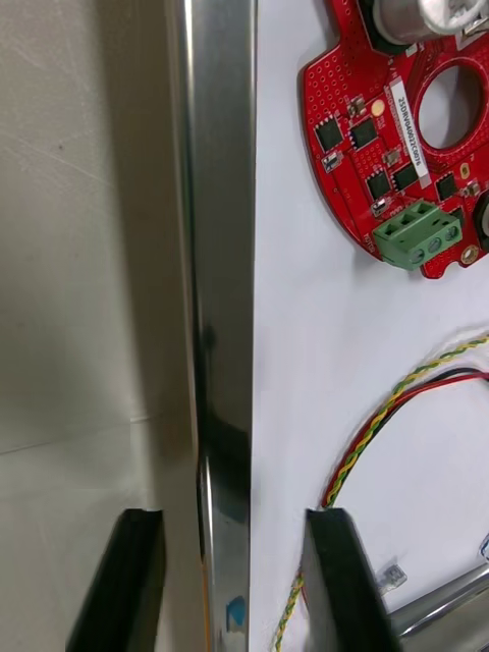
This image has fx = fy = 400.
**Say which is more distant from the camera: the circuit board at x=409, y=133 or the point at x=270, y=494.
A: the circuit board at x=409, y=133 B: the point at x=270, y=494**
B

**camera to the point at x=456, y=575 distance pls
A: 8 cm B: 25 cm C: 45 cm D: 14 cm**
B

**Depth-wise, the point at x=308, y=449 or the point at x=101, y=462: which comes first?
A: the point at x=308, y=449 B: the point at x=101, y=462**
B

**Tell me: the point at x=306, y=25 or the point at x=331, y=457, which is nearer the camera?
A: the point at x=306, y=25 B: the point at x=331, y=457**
A

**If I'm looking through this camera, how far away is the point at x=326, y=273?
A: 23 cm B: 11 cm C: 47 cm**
B

